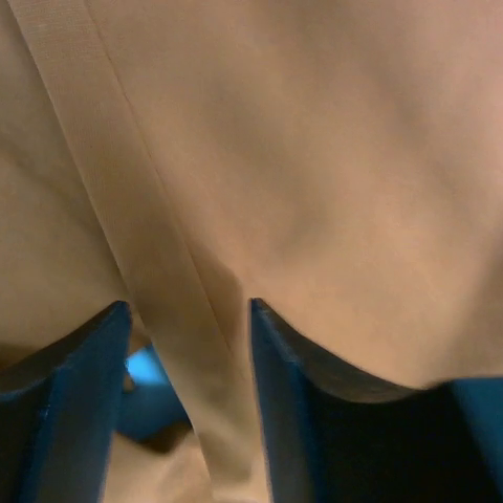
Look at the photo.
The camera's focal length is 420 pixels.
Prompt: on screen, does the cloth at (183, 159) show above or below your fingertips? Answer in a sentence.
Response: In the photo, the cloth at (183, 159) is above the fingertips.

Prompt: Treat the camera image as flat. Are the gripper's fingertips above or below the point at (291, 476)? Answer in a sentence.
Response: In the camera image, the gripper's fingertips are above the point at (291, 476).

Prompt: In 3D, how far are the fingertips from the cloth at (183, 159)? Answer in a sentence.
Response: The straight-line distance between the gripper tips and the cloth at (183, 159) is 53 mm.

